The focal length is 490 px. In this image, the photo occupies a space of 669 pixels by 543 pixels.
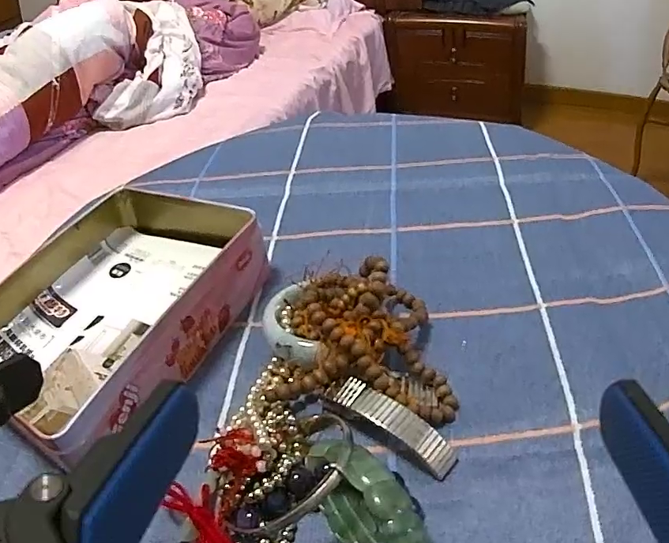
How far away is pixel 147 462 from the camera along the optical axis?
0.085 m

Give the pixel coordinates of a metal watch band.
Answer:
[402, 422]

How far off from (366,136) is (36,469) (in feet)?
1.315

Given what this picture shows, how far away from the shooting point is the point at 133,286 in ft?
1.107

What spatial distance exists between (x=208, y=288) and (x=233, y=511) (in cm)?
12.8

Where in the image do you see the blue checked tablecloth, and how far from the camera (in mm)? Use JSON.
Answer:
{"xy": [568, 339], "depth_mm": 252}

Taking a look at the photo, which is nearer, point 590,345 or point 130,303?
point 590,345

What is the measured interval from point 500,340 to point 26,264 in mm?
320

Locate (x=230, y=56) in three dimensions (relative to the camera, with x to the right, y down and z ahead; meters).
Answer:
(-0.302, -0.588, 1.230)

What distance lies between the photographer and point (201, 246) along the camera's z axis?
35.6 centimetres

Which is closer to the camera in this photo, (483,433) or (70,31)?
(483,433)

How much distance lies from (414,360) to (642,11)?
6.953ft

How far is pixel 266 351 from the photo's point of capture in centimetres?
28.2

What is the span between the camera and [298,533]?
195 mm

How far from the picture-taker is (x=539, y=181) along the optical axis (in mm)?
371

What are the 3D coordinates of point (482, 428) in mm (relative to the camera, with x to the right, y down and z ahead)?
(71, 78, 222)

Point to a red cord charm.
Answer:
(208, 529)

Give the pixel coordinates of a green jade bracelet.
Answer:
[386, 529]

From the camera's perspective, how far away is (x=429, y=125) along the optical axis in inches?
18.53

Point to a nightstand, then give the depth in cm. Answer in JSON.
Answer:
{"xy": [457, 63], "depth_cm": 161.6}

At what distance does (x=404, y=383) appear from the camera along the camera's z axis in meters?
0.238

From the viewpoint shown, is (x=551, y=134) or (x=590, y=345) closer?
(x=590, y=345)
